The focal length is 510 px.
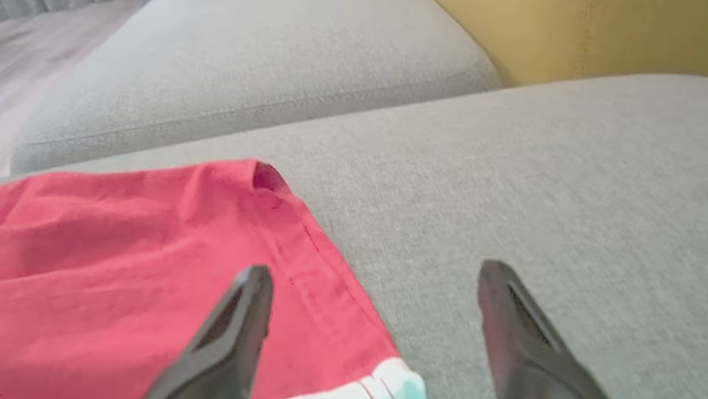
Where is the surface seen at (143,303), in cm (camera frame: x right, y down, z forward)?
(-7.7, 3.8, 18.6)

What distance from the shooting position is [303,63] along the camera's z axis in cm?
57.0

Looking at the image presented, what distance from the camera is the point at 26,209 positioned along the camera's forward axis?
21.8cm

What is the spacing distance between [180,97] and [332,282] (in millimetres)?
416

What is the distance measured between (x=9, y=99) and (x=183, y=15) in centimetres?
146.6

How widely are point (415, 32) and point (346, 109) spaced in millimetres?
161

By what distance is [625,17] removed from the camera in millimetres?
495

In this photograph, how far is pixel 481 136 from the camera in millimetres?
329

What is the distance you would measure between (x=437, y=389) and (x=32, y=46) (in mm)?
2996

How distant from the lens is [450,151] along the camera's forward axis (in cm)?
31.4

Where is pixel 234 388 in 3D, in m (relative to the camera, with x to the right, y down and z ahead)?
(-0.021, 0.032, 0.086)

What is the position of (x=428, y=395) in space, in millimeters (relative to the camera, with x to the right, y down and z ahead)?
(25, 65, 166)

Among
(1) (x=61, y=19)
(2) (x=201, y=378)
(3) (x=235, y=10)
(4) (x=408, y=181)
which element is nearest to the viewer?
(2) (x=201, y=378)

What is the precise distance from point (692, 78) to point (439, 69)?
24.2cm

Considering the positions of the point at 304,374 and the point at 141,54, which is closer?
the point at 304,374

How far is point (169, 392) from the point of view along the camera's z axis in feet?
0.26

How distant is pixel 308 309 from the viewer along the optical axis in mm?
196

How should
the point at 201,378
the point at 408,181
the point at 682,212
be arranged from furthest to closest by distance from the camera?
1. the point at 408,181
2. the point at 682,212
3. the point at 201,378

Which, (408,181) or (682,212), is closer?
(682,212)

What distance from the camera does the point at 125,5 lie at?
3.13 metres

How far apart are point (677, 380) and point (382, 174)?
0.18 m

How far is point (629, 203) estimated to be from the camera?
0.795 ft
